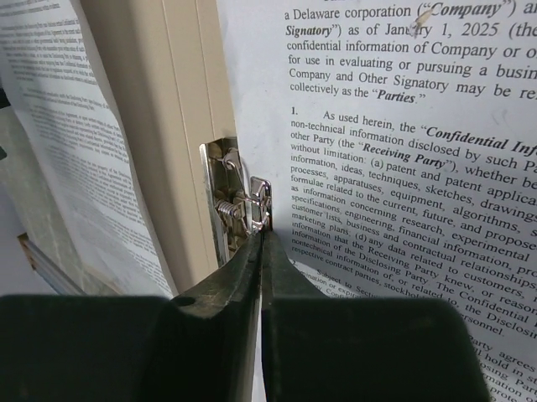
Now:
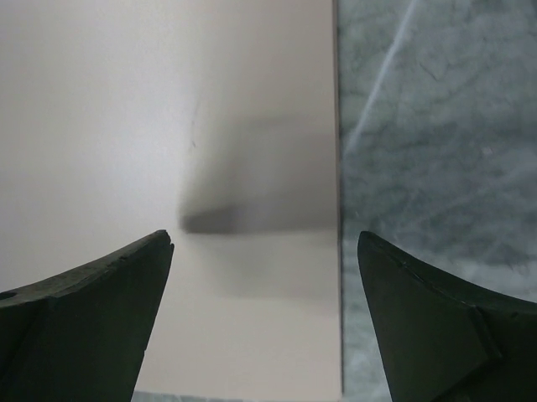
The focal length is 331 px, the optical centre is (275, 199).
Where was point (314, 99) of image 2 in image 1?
out of view
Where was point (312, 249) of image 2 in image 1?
out of view
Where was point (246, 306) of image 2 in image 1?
out of view
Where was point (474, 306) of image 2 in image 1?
on the gripper
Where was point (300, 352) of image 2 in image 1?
out of view
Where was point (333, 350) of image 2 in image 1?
out of view
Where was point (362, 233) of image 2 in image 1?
moved
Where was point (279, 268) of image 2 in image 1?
out of view
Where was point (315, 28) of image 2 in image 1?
out of view
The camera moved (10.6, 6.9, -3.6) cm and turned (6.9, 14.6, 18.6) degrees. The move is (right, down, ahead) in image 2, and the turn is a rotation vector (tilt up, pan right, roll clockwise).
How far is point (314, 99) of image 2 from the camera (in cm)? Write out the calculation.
Same point in image 1: out of view, so can't triangulate
Depth ≈ 13.1 cm
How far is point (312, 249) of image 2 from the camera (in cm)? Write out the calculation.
Same point in image 1: out of view, so can't triangulate
Depth ≈ 16.6 cm
